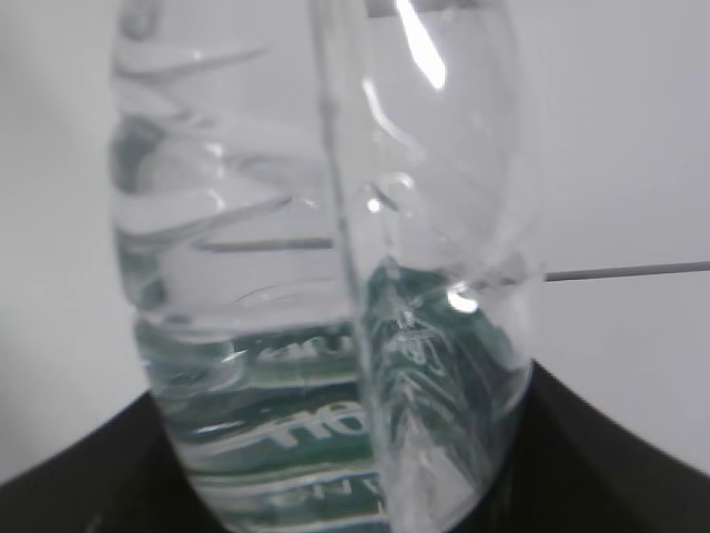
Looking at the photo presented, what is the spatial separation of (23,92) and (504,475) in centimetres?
24.2

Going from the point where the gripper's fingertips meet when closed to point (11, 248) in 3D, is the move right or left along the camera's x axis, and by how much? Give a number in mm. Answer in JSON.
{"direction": "left", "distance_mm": 134}

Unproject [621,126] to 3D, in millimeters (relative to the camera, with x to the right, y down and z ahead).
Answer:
(133, -61, 277)

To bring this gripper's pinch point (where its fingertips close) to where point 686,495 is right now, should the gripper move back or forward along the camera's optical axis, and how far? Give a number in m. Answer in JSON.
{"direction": "back", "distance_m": 0.059}

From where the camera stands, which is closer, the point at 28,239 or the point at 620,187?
the point at 28,239

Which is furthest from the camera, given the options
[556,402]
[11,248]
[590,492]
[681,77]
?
[681,77]

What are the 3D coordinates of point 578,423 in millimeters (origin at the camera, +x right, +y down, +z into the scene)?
(33, 26, 81)

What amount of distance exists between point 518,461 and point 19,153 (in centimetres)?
22.8

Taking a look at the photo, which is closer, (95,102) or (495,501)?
(495,501)

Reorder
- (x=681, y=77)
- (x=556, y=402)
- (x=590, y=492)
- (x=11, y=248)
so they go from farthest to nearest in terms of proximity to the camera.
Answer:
(x=681, y=77) > (x=11, y=248) > (x=556, y=402) > (x=590, y=492)

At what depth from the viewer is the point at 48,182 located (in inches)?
9.50

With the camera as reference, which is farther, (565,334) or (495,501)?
(565,334)

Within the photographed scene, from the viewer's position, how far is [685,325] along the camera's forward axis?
11.15 inches

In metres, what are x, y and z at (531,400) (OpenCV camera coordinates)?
(0.028, 0.024, 0.087)

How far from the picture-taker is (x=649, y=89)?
0.273 meters

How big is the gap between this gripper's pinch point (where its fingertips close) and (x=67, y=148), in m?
0.204

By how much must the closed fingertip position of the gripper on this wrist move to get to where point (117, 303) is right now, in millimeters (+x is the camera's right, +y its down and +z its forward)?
(-122, 4, 159)

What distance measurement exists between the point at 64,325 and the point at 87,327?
15 mm

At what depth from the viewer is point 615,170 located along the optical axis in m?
0.281

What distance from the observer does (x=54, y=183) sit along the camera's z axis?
0.245 metres

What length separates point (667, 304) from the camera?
285 millimetres

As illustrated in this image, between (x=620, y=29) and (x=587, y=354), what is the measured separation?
0.167m

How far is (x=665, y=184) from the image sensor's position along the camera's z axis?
27.8cm

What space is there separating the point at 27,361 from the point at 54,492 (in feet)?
0.585

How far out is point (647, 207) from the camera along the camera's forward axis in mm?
281

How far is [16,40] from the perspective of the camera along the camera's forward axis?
9.09 inches
